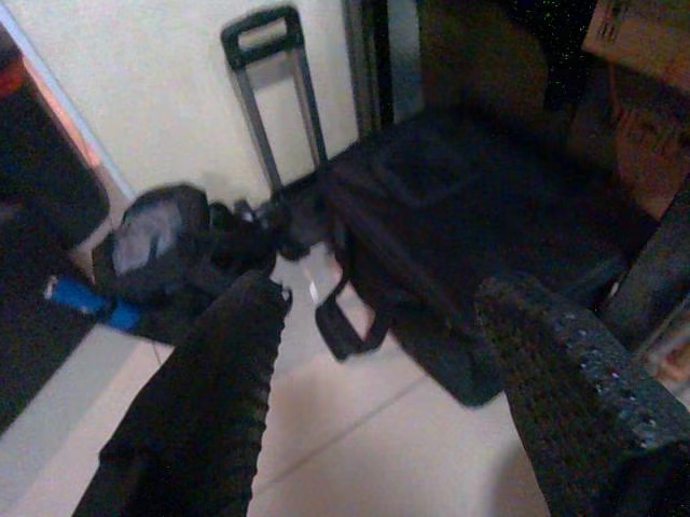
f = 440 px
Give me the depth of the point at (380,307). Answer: 767 millimeters
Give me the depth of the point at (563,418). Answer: 69 millimeters
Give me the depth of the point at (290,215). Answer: 936 millimeters
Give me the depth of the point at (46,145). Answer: 954 millimeters
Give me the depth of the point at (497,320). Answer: 94 millimeters
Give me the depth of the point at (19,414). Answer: 823 millimeters
